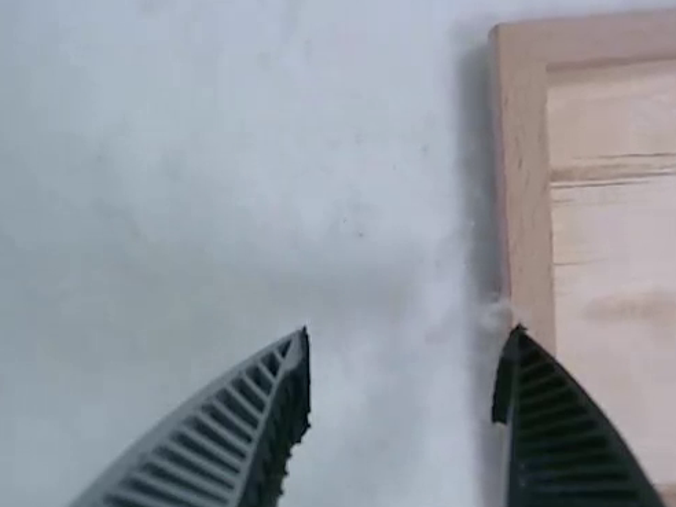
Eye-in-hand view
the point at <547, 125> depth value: 0.131 metres.
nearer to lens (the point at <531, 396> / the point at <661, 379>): The point at <531, 396>.
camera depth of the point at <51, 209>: 0.148 metres.
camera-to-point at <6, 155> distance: 0.147 metres.
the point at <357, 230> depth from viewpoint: 0.145 metres.
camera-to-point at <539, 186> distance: 0.133 metres.
